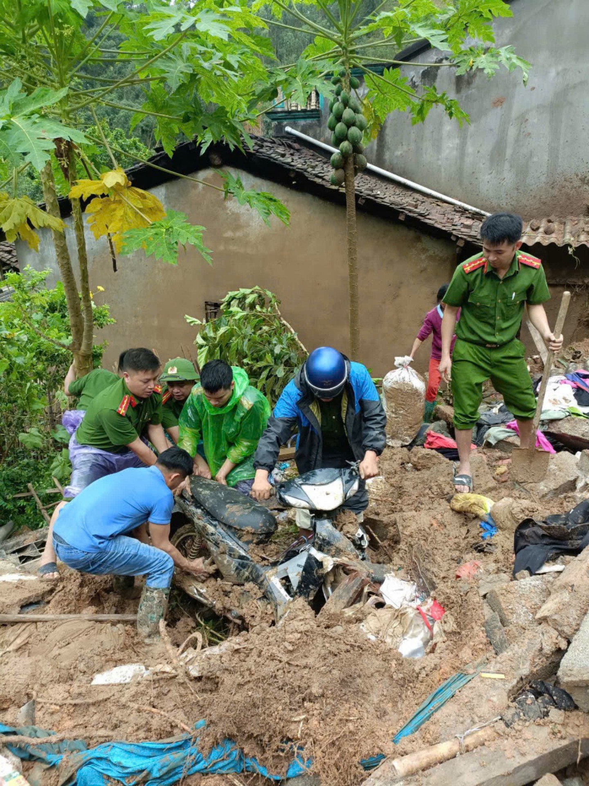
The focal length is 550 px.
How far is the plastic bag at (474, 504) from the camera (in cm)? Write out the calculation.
Endpoints: (451, 498), (490, 509)
Physical size ≈ 30.5 cm
Size in the image = √((490 - 451)² + (509 - 498)²) = 41 px
Depth = focal length · physical size / size in the image = 550 · 30.5 / 41 = 409.1 cm
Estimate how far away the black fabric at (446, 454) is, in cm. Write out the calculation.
Endpoints: (433, 449), (457, 451)
Physical size ≈ 25.1 cm
Size in the image = √((457 - 433)² + (451 - 449)²) = 24 px
Depth = focal length · physical size / size in the image = 550 · 25.1 / 24 = 575.2 cm
